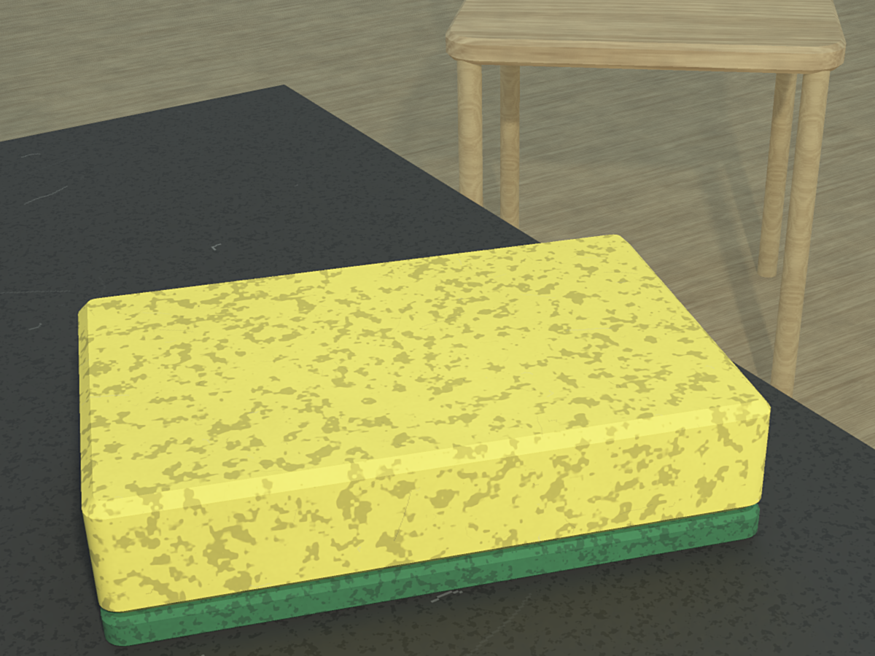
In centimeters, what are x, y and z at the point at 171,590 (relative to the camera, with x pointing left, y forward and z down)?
(4.2, 21.6, 4.1)

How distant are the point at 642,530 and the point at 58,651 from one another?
98 millimetres

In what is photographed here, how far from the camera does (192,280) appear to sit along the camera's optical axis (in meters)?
0.337

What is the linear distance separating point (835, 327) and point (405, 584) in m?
1.731

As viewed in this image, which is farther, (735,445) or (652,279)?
(652,279)

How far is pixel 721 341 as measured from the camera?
1.842m

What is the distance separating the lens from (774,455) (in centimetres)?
26.4

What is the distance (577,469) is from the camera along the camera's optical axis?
8.82 inches

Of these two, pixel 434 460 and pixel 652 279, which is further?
pixel 652 279

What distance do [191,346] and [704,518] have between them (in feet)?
0.316

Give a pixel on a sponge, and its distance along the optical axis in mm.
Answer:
(401, 434), 222 mm

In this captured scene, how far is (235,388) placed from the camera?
23.6 cm

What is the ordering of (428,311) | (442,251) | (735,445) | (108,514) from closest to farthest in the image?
(108,514) → (735,445) → (428,311) → (442,251)

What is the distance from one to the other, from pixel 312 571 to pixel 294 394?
31 millimetres

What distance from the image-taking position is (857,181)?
2.317 meters

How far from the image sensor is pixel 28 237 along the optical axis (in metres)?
0.362

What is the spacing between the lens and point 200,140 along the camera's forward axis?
42.3 cm

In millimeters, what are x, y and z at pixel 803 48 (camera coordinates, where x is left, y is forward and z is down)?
(-390, 1462, -297)
